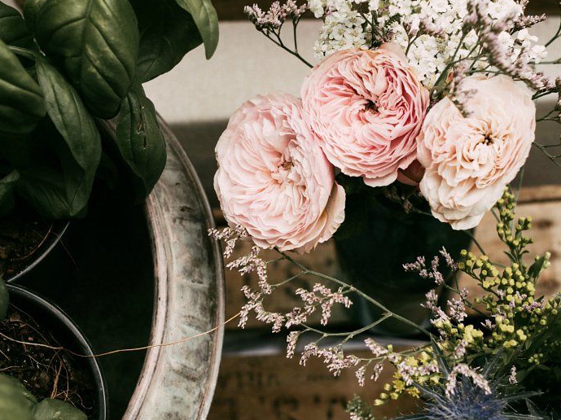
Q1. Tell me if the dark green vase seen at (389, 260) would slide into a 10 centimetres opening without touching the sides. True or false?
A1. True.

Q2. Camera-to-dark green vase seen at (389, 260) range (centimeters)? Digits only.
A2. 48.4

